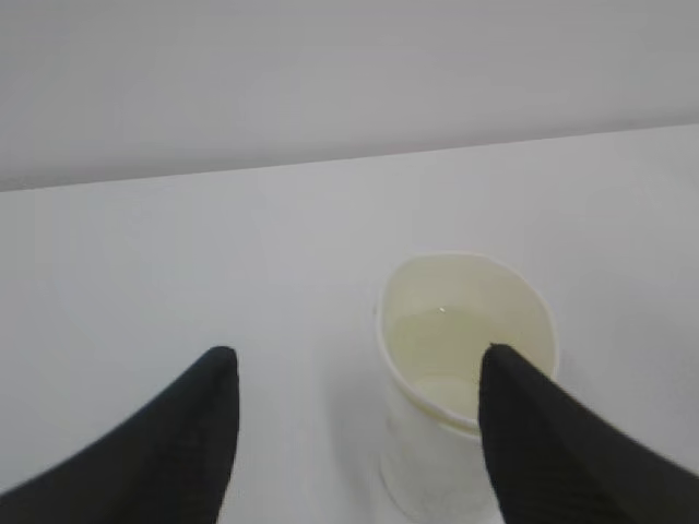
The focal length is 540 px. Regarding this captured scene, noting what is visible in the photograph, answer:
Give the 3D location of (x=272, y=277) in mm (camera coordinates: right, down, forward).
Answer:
(-50, 22, 347)

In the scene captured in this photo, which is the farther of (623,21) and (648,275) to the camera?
(623,21)

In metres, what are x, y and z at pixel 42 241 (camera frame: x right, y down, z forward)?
(-0.217, -0.002, 0.381)

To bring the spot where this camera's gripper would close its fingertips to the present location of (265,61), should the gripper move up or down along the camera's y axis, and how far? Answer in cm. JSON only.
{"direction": "up", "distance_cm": 17.5}

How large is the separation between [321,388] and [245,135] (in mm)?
264

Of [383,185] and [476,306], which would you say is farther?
[383,185]

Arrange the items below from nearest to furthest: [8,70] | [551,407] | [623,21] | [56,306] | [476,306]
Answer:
[551,407] → [476,306] → [56,306] → [8,70] → [623,21]

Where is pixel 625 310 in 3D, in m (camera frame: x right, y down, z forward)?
(0.163, 0.039, 0.320)

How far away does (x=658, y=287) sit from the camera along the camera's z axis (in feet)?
1.105

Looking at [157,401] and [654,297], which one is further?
[654,297]

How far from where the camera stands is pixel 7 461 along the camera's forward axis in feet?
0.804

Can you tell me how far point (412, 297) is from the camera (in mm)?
223

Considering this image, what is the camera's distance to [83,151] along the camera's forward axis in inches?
17.53

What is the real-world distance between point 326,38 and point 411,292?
27.0 cm

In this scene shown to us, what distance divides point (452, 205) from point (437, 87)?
0.120 m

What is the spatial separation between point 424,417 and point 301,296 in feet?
0.560

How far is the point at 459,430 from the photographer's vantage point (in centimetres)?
16.6

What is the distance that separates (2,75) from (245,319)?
0.859 feet

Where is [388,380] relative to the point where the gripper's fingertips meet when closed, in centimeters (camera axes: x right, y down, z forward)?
(1.1, 1.5, 6.5)

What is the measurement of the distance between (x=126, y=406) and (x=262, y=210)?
0.184 m

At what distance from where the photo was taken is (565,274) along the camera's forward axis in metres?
0.348

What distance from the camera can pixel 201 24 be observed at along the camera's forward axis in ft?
1.288

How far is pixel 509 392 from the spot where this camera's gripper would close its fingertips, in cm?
3.5

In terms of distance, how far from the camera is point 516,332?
8.24 inches

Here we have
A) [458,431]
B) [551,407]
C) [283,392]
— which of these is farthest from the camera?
[283,392]

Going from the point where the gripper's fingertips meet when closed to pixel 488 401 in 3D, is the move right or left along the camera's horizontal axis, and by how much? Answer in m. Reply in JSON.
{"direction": "right", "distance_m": 0.026}

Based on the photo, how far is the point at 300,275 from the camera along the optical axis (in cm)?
34.9
